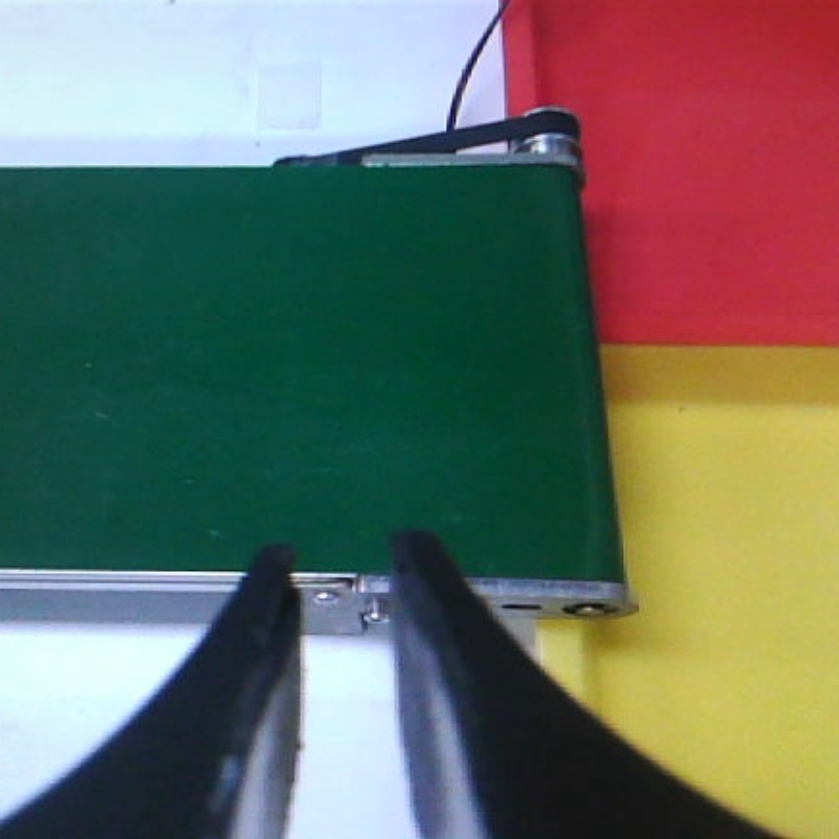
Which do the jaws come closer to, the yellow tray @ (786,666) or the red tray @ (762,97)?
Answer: the yellow tray
